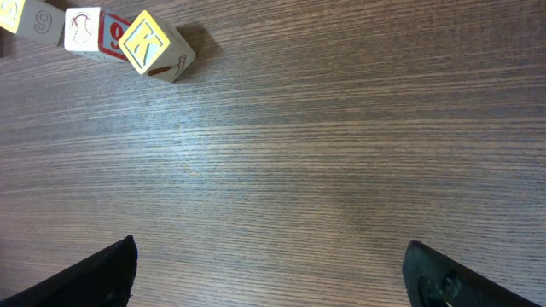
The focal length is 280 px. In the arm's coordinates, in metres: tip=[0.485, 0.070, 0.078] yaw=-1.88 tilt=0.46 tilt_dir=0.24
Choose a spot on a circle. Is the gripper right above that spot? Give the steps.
Circle: at (80, 21)
Where the gripper would land: (305, 201)
Offset right in the image: about -0.151 m
Offset up in the image: about 0.120 m
Image right, in the arm's axes = (cos(yaw), sin(yaw)) = (cos(-1.88), sin(-1.88)) = (-0.304, -0.953)
Image up, in the arm's axes = (-sin(yaw), cos(yaw)) = (0.953, -0.304)
Move = offset right * image right + offset up * image up = -0.151 * (-0.304, -0.953) + 0.120 * (0.953, -0.304) = (0.160, 0.107) m
Target = tip + move = (0.485, 0.070) + (0.160, 0.107) = (0.645, 0.177) m
Length of the move = sqrt(0.160^2 + 0.107^2) = 0.192 m
Lined up (within 0.02 m)? 0.192 >= 0.02, so no
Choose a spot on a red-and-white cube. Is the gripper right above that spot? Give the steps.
Red-and-white cube: at (95, 28)
Where the gripper would land: (305, 201)
Offset right in the image: about -0.138 m
Offset up in the image: about 0.114 m
Image right, in the arm's axes = (cos(yaw), sin(yaw)) = (cos(-1.88), sin(-1.88)) = (-0.304, -0.953)
Image up, in the arm's axes = (-sin(yaw), cos(yaw)) = (0.953, -0.304)
Move = offset right * image right + offset up * image up = -0.138 * (-0.304, -0.953) + 0.114 * (0.953, -0.304) = (0.151, 0.097) m
Target = tip + move = (0.485, 0.070) + (0.151, 0.097) = (0.636, 0.167) m
Length of the move = sqrt(0.151^2 + 0.097^2) = 0.179 m
Lined up (within 0.02 m)? 0.179 >= 0.02, so no
